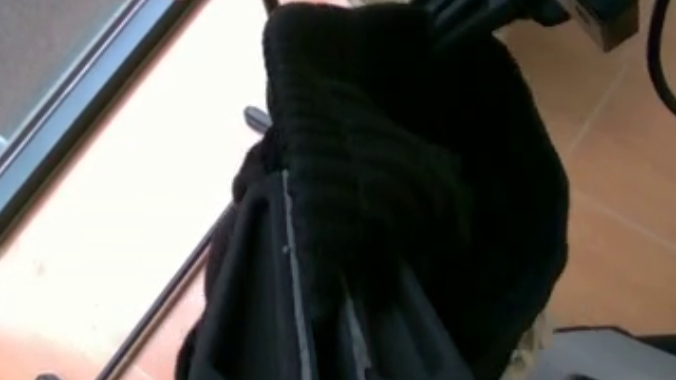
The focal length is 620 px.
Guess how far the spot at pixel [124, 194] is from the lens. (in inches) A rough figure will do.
54
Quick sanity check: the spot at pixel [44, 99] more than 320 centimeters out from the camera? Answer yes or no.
no
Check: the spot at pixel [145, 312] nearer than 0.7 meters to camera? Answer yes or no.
no
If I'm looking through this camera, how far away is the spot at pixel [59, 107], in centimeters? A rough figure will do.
136
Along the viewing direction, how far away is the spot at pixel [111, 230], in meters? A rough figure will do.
1.34
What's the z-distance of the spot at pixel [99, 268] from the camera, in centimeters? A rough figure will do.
132
